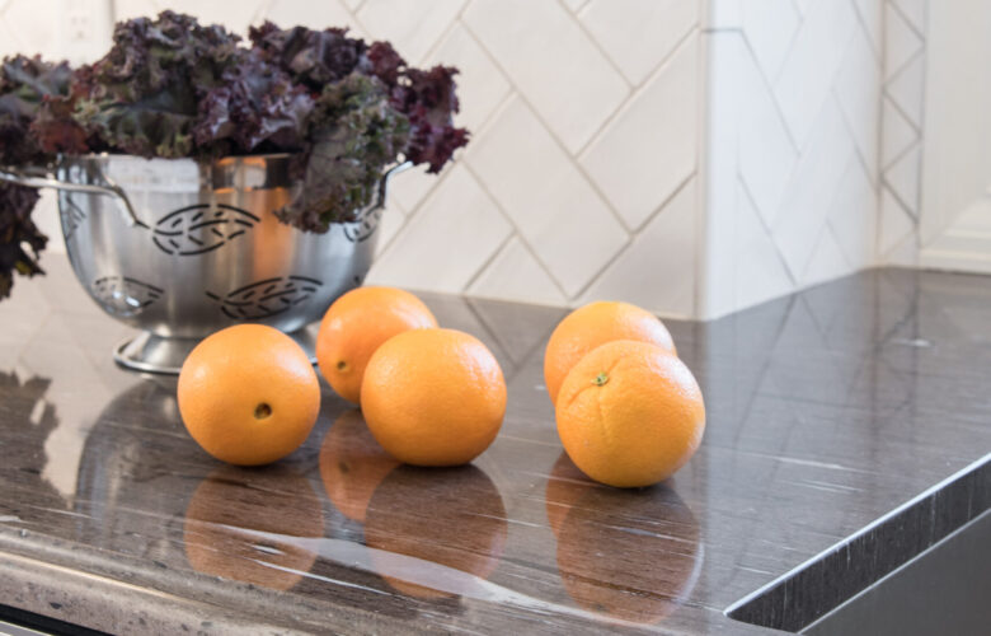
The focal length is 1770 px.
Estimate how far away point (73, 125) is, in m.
1.10
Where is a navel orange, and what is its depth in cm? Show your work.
Position in the image: (630, 414)
Opposite edges: (557, 412), (704, 416)
Size in the image = sqrt((704 - 557)^2 + (416 - 412)^2) = 147 px
Real size ≈ 7.8 cm
Distance = focal length * real size / size in the image = 1770 * 7.8 / 147 = 93.9 cm
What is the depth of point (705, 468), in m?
0.98
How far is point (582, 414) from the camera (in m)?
0.94
